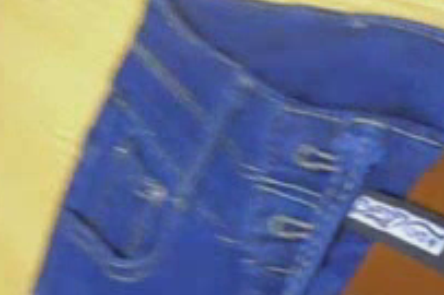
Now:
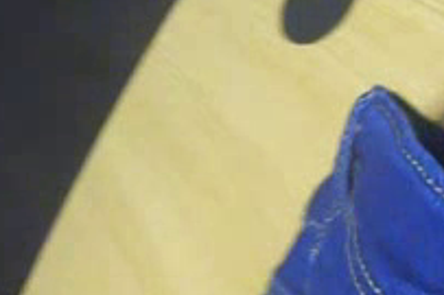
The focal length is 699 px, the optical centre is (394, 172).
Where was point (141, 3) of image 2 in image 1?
out of view
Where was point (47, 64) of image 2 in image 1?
out of view
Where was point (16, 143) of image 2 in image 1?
out of view
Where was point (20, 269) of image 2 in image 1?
out of view
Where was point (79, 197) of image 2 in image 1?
out of view
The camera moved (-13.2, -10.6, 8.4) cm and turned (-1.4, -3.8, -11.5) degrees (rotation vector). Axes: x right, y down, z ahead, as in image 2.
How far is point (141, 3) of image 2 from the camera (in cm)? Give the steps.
Match in image 1: out of view, so can't triangulate
Depth by eye ≈ 40.4 cm
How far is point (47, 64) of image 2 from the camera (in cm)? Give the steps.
Match in image 1: out of view, so can't triangulate
Depth by eye ≈ 38.1 cm
